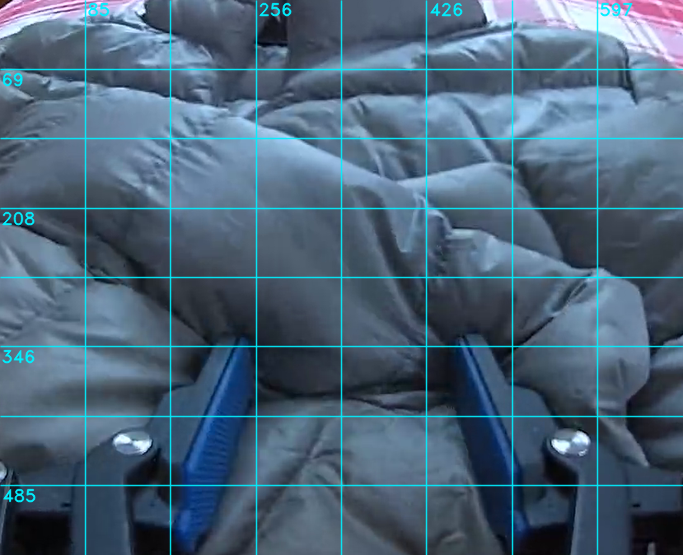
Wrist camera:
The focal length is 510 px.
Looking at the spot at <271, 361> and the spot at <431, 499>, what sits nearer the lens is the spot at <431, 499>.
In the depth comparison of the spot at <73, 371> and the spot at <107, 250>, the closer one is the spot at <73, 371>.
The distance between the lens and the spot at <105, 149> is 5.0 inches.
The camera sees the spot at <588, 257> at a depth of 4.7 inches.
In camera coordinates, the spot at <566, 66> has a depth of 7.4 inches.
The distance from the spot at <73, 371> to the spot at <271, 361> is 1.8 inches.
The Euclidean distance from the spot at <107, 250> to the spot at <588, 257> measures 4.8 inches.
